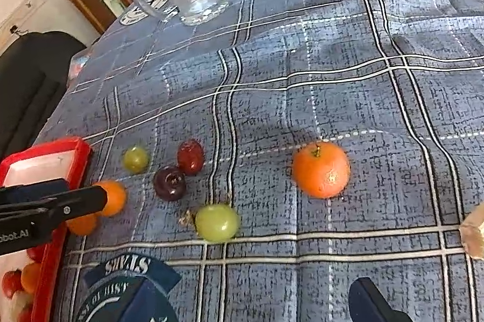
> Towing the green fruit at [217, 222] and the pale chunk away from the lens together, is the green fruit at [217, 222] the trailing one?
No
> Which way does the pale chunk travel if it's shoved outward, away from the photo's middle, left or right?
Right
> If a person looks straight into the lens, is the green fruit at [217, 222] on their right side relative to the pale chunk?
Yes
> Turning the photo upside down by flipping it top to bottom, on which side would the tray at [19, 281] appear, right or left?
Left
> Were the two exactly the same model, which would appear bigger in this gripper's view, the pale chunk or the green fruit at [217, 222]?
The pale chunk
